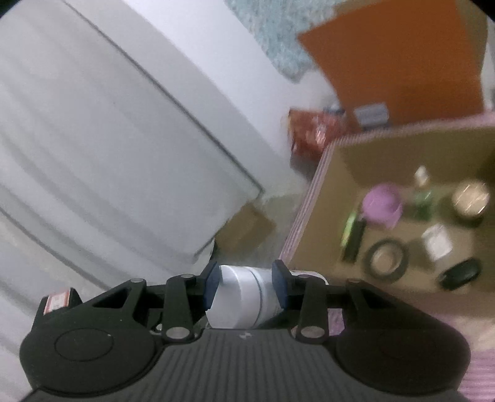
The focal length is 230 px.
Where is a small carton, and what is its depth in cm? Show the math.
Position in the image: (244, 229)
Edge pixels: (220, 256), (264, 213)
Apparent size = sqrt((264 - 220)^2 + (256 - 213)^2) = 62 px
Real size: about 32.3 cm
Depth = focal length * real size / apparent size = 230 * 32.3 / 62 = 119.8 cm
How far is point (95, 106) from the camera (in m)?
0.824
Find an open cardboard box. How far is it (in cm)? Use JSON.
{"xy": [340, 173], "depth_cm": 34.2}
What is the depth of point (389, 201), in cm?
32.5
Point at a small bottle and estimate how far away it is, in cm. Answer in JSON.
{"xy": [422, 198], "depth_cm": 24.0}
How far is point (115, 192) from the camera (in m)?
0.926
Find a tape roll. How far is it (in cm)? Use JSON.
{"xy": [385, 260], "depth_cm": 28.2}
